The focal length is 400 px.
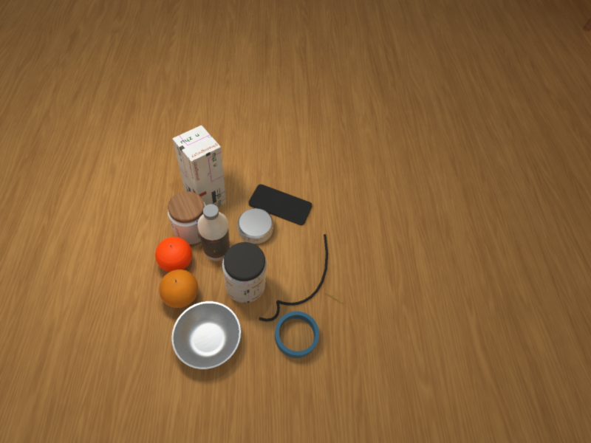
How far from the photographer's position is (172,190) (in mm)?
1013

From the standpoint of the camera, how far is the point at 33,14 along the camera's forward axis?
1335 mm

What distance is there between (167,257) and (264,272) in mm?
216

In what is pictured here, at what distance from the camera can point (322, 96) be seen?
125.5 cm

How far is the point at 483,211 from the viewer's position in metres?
1.071

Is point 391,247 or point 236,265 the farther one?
point 391,247

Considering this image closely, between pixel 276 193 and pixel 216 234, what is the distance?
0.256 meters

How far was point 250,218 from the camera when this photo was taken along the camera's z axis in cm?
94.8

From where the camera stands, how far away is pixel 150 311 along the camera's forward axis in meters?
0.844

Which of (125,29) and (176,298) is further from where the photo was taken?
(125,29)

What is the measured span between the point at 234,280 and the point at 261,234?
0.580ft

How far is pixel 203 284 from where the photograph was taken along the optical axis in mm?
886

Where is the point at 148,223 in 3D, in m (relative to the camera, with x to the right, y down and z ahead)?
(-0.355, 0.004, 0.955)

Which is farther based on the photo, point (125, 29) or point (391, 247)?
point (125, 29)

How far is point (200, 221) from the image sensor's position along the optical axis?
82.4 cm

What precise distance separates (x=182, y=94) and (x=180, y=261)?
59.3cm

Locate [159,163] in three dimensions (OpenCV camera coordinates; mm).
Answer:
(-361, -154, 1054)

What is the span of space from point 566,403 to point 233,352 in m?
0.698

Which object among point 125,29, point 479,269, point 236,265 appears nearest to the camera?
point 236,265

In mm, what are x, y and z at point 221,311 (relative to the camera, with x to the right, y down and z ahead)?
(-157, 190, 838)

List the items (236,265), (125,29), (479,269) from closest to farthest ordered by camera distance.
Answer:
1. (236,265)
2. (479,269)
3. (125,29)

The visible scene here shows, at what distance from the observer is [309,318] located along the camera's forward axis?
0.843 m

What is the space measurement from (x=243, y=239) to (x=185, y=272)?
0.557 ft
